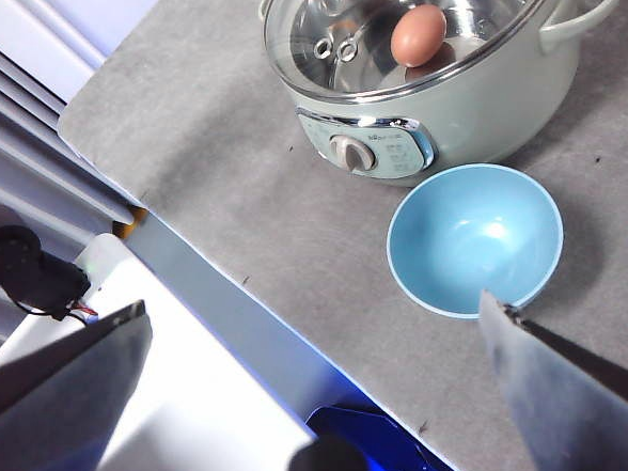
If I add a logo on one half, which half makes it overlap the bowl at <479, 226>, right or left? Format: JSON
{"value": "right"}
Should a planner that only sees the right half of the picture be able to grasp the egg at <417, 36>? Format: JSON
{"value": "yes"}
If the egg at <417, 36> were dragged vertically to the bottom of the photo, would the bottom-right quarter contain it? Format: JSON
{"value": "yes"}
